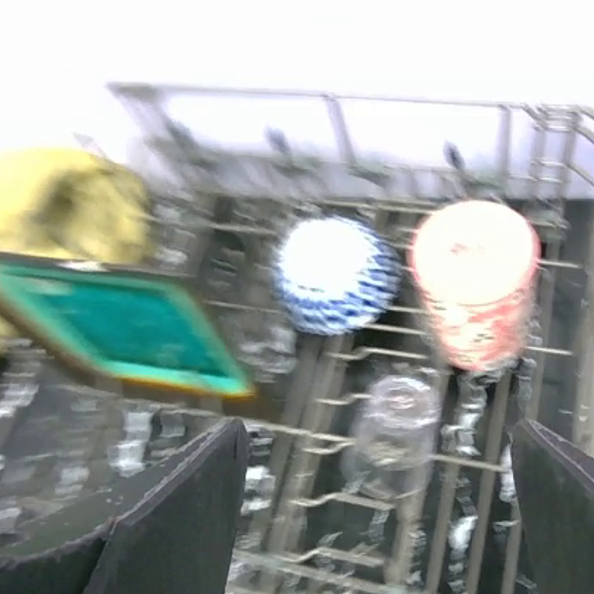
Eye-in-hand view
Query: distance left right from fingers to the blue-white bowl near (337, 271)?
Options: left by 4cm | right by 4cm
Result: left by 4cm
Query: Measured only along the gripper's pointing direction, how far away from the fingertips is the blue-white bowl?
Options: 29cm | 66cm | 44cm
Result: 29cm
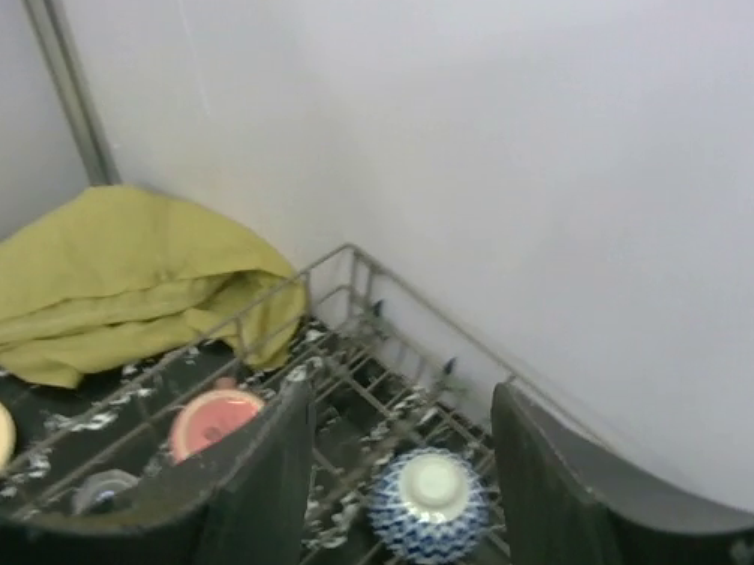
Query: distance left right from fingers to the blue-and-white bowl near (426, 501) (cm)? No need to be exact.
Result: Right by 2cm.
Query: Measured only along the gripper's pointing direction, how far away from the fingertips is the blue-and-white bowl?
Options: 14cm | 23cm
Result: 14cm
